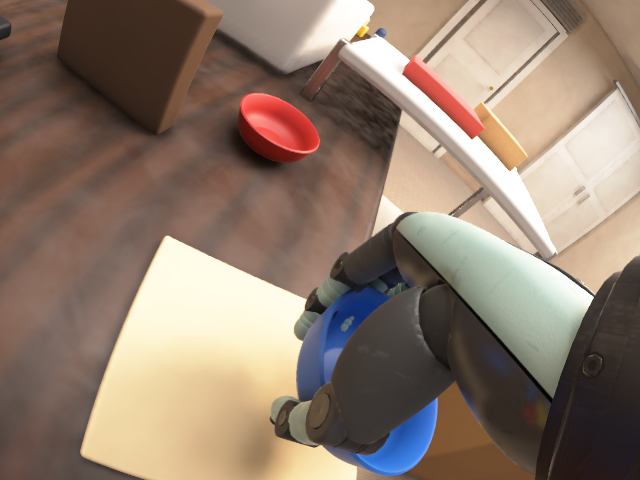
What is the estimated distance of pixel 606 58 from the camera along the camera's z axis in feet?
7.414

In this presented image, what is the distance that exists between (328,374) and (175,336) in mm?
96

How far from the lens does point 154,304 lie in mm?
185

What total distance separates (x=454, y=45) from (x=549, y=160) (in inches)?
67.83

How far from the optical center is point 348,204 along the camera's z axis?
39.3 cm

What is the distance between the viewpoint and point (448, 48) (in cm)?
280.2

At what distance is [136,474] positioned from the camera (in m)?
0.121

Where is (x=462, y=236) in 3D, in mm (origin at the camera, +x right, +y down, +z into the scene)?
(39, -1, 84)

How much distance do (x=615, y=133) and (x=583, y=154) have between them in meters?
0.530

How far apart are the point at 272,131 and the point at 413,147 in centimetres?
319.8

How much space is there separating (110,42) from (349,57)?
1.096ft

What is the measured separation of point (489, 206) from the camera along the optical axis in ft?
12.189

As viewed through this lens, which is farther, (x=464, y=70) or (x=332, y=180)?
(x=464, y=70)

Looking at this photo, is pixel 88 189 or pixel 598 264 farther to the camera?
pixel 598 264

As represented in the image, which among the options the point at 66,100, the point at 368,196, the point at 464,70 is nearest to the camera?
the point at 66,100

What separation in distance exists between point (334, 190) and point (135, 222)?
0.240 metres

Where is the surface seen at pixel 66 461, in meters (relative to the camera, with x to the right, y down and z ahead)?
(-0.134, 0.117, 0.106)

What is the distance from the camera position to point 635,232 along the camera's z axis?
2651 mm

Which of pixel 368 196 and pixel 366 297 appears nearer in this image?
pixel 366 297

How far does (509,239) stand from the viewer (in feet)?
12.146

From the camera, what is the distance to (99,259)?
0.184 meters

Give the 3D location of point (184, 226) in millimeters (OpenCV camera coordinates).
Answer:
(-106, -11, 241)

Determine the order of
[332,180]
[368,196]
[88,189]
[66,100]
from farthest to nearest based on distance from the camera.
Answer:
1. [368,196]
2. [332,180]
3. [66,100]
4. [88,189]
